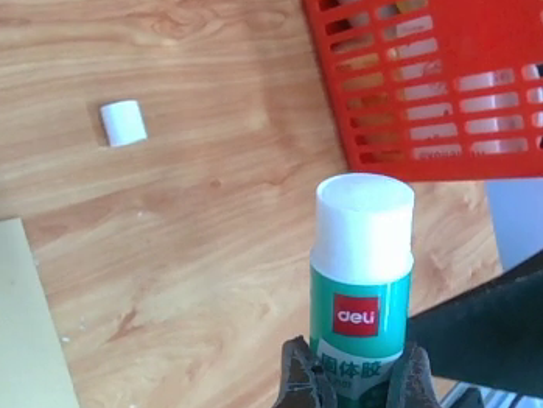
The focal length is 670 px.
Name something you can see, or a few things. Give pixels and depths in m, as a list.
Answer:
- green glue stick (364, 304): 0.119 m

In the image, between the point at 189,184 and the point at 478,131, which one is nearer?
the point at 189,184

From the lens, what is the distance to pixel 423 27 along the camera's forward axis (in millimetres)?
466

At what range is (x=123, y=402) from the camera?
0.368 metres

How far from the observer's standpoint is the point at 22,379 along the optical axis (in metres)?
0.330

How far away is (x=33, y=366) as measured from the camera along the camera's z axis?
0.334m

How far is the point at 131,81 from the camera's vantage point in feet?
1.336

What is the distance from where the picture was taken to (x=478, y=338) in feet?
0.629

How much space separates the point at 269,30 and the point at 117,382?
0.274 m

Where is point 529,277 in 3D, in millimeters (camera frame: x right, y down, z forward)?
(75, 21, 186)

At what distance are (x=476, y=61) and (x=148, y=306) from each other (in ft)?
0.857

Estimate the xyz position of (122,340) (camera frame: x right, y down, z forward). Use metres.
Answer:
(-0.079, 0.074, 0.373)

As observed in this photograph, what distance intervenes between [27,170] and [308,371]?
26.7 cm

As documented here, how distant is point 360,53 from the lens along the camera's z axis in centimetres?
50.9

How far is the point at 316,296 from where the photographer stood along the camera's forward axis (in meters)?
0.124

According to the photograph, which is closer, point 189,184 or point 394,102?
point 189,184

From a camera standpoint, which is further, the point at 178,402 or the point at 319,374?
the point at 178,402

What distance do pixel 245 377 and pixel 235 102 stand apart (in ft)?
0.600
